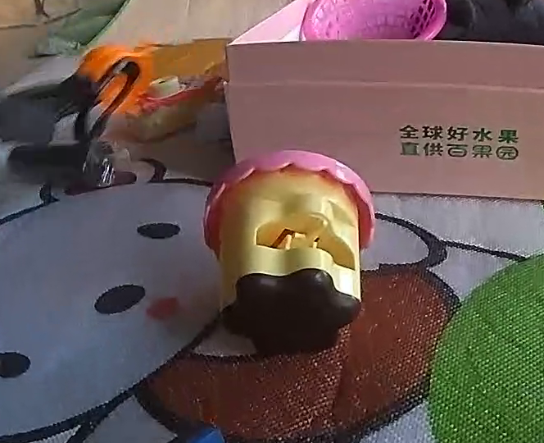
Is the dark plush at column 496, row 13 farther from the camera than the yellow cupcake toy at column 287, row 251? yes
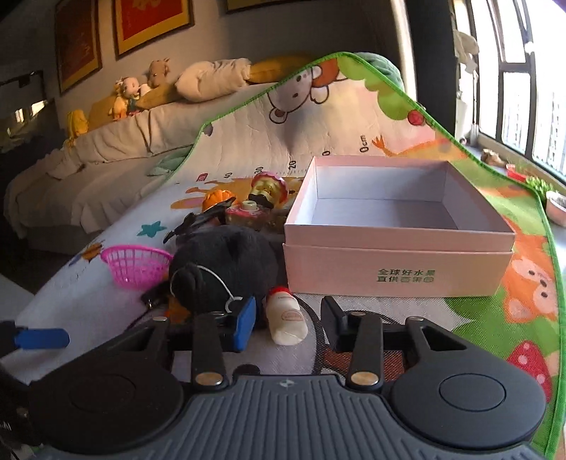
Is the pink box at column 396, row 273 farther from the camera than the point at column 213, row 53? no
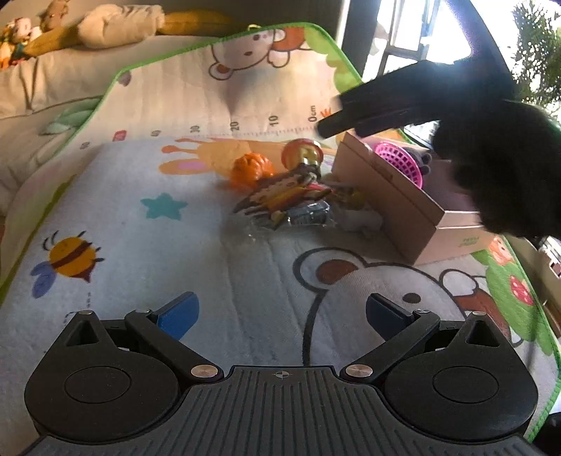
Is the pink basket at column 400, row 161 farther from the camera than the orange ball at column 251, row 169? yes
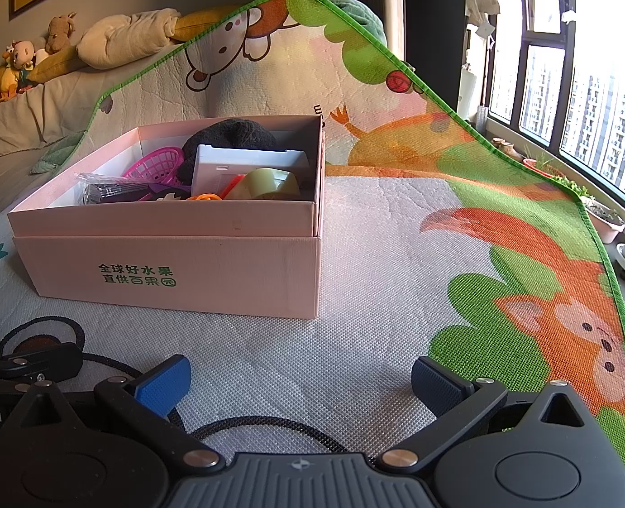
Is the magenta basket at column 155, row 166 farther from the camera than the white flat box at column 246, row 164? yes
